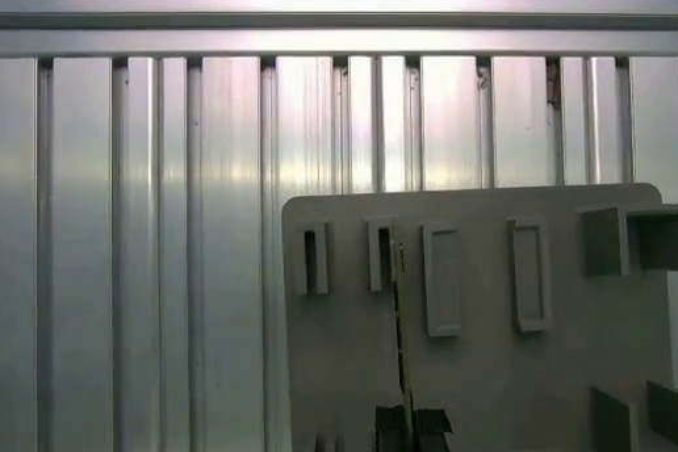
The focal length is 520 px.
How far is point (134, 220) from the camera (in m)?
0.278
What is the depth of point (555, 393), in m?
0.274
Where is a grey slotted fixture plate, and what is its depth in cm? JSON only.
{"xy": [536, 310], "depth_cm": 26.7}
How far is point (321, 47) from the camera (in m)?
0.285
